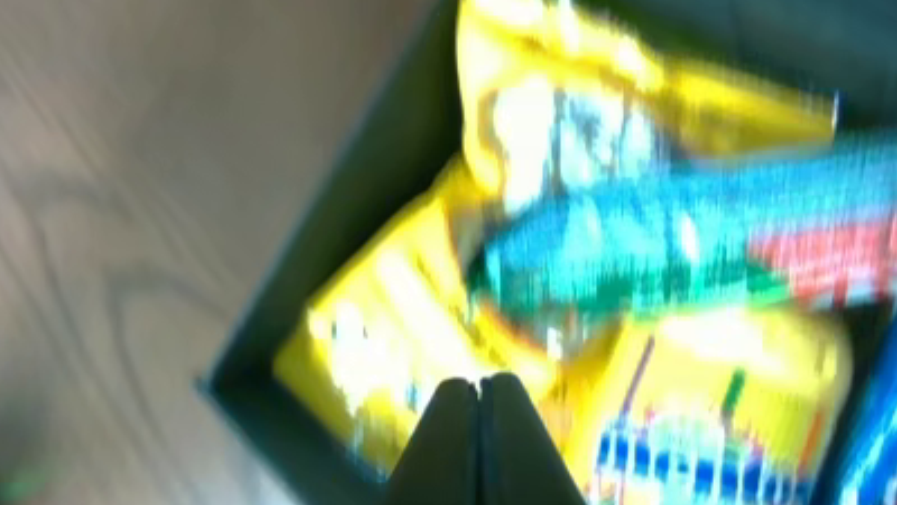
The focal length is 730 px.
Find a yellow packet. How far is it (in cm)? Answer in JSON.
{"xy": [696, 445], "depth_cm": 16.6}
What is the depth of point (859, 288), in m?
0.17
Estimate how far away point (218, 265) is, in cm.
34.2
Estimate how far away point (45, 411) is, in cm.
38.0
